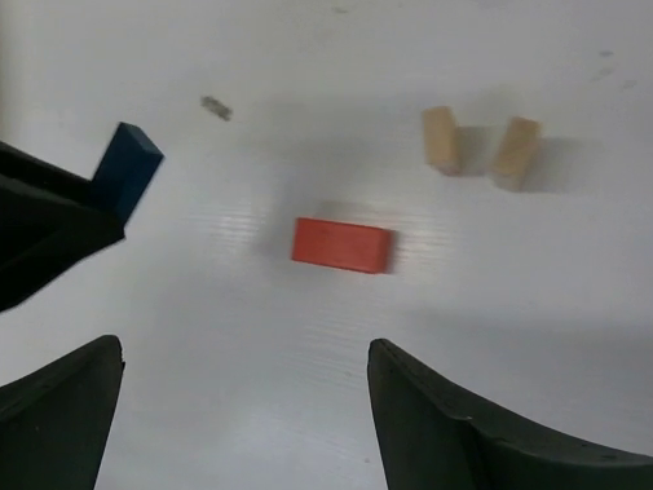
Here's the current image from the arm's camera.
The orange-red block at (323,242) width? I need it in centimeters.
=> 2.9
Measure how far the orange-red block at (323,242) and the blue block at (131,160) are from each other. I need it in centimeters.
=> 13.6
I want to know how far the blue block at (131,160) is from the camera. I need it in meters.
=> 0.260
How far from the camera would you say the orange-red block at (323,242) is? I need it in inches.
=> 13.2
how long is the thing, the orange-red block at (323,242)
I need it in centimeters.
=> 6.3
